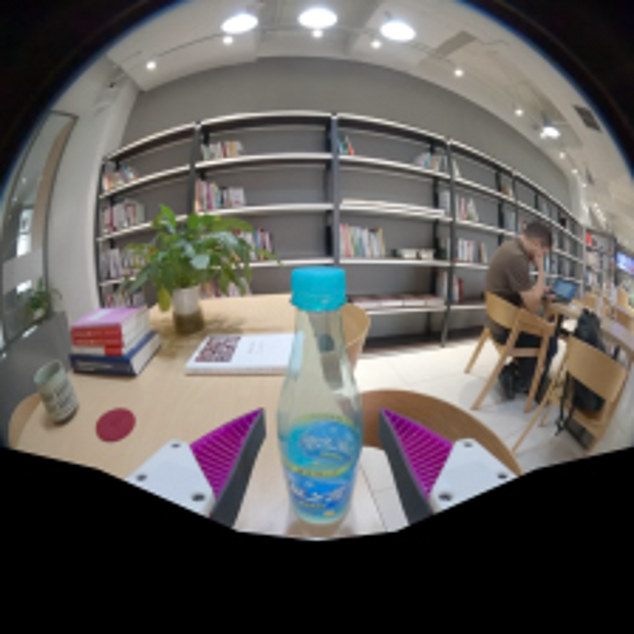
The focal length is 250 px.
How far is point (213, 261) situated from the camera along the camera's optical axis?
0.601 metres

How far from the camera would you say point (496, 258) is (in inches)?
44.77

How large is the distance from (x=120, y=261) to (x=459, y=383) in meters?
3.000

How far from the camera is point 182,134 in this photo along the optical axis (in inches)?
55.79

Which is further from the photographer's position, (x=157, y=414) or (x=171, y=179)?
(x=171, y=179)

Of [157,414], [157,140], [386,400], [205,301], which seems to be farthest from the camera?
[157,140]

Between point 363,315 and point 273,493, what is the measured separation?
70.0 cm

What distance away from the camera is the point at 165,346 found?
1.838 feet

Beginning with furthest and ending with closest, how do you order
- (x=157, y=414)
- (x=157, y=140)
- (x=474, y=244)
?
(x=474, y=244)
(x=157, y=140)
(x=157, y=414)

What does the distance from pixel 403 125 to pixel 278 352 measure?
7.072 feet

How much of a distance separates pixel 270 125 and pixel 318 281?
226.4 cm

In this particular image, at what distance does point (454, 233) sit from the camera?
1.848 m

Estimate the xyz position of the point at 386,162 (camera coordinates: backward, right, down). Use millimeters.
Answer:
(-1625, 539, -1210)

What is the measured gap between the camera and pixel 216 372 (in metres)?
0.441

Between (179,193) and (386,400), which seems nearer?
(386,400)

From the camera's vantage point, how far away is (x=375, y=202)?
172.9 centimetres

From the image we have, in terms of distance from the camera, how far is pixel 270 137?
169.6 centimetres

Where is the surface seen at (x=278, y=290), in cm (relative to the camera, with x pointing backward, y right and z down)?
(-208.2, -33.3, -22.2)

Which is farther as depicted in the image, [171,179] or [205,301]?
[171,179]

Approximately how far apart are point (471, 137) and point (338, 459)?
131.86 inches

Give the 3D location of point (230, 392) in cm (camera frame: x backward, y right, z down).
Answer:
(-39.5, -15.1, 13.1)

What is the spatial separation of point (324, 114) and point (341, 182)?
644 mm

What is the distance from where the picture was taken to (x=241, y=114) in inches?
53.47
